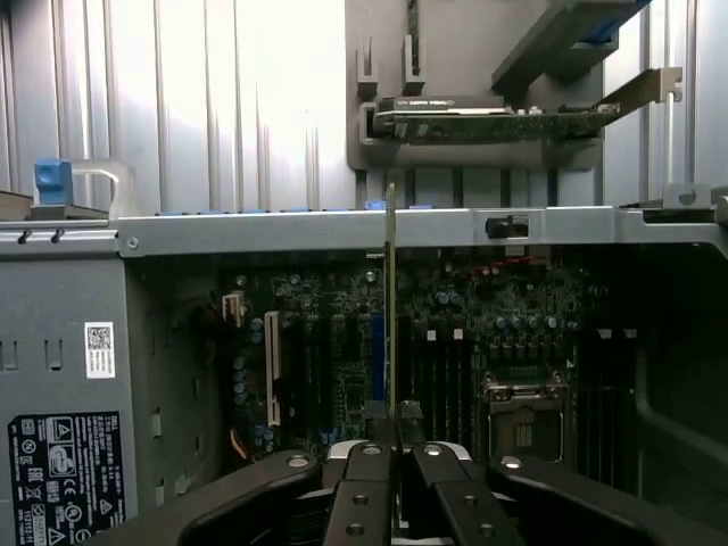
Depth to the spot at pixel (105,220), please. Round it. 20 centimeters
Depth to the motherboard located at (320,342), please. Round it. 36 centimeters
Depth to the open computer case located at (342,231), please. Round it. 20 centimeters
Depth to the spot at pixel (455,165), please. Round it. 37 centimeters
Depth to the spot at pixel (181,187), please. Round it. 36 centimeters
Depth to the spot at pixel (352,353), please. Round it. 36 centimeters
